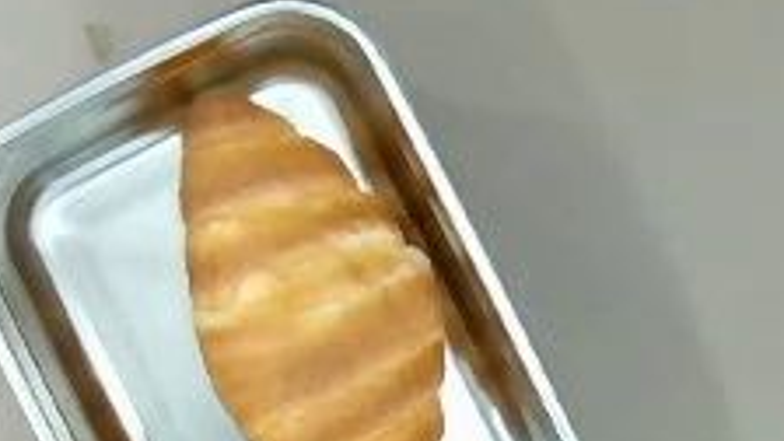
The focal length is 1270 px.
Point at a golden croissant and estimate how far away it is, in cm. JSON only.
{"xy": [313, 292], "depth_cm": 33.9}
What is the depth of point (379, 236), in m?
0.350
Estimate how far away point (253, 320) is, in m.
0.339
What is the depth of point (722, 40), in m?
0.395
